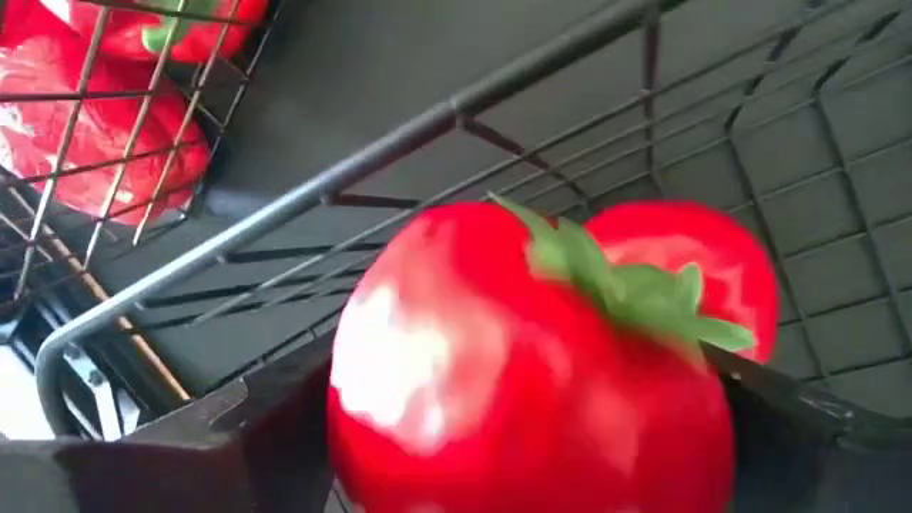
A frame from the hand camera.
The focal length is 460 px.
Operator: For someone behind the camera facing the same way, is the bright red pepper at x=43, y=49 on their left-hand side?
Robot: Yes
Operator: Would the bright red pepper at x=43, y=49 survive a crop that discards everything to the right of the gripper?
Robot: Yes
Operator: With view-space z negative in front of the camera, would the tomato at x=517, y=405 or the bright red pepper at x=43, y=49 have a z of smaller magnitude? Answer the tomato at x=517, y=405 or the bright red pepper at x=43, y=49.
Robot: The tomato
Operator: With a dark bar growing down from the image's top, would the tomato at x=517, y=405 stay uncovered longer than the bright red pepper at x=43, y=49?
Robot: Yes
